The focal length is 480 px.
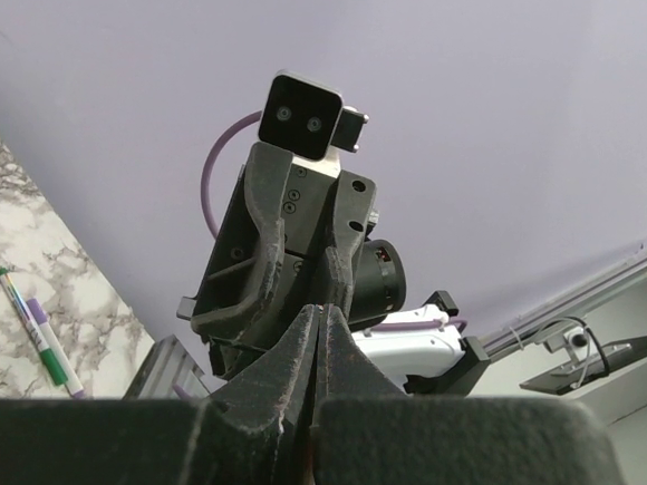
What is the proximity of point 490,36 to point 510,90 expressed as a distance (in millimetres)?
84

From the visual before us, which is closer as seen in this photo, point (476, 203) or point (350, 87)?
point (350, 87)

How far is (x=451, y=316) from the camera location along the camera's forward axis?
509 millimetres

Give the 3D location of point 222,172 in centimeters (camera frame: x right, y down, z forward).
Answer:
(-15.2, -10.6, 74.2)

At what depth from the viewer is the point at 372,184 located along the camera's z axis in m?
0.257

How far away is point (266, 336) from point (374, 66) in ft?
1.855

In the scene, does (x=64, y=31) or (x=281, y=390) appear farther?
(x=64, y=31)

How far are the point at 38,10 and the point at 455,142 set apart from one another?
1.996 ft

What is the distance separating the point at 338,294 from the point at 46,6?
70.2 centimetres

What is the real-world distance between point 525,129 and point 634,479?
110.15 inches

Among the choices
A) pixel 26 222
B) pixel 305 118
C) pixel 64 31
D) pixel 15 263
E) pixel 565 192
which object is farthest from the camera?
pixel 565 192

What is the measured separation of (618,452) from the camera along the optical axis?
2770 mm

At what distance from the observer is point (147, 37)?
0.681 meters

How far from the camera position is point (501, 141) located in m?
0.738

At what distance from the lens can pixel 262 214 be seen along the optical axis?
20.9 cm

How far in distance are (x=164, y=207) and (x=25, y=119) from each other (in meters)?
0.221

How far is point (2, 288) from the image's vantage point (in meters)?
0.531

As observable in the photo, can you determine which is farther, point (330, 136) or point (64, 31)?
point (64, 31)

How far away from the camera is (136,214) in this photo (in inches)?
29.51

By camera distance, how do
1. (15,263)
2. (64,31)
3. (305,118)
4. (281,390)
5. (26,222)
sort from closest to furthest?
1. (281,390)
2. (305,118)
3. (15,263)
4. (26,222)
5. (64,31)

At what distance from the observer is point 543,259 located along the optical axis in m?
0.804

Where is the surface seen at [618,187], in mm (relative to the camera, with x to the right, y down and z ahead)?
(485, -90, 770)

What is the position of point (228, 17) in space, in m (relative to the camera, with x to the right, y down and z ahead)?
(-0.131, -0.311, 0.678)
